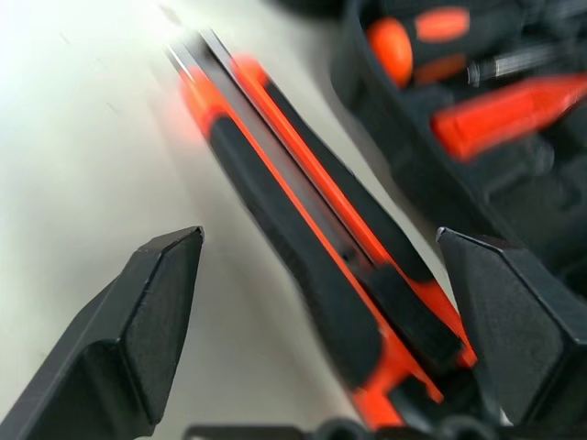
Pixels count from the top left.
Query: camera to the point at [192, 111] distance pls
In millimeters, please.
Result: Maybe 122 mm.
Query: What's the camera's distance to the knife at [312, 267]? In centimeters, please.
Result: That's 9.8 cm.
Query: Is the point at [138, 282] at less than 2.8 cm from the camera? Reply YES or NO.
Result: NO.
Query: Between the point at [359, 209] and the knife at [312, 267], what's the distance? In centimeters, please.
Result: Looks like 2.5 cm.
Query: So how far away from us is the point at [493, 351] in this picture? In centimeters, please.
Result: 7.6 cm.
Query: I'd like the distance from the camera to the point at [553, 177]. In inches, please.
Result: That's 5.2 in.
